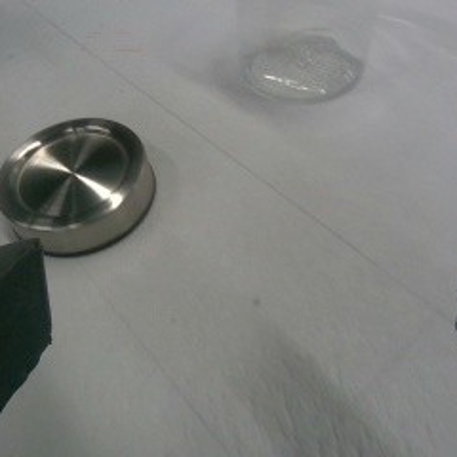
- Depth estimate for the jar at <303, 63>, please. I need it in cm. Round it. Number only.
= 26
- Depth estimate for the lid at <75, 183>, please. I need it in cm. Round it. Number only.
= 19
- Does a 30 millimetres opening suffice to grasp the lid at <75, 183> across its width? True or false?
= false
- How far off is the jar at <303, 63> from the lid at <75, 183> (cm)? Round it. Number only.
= 16
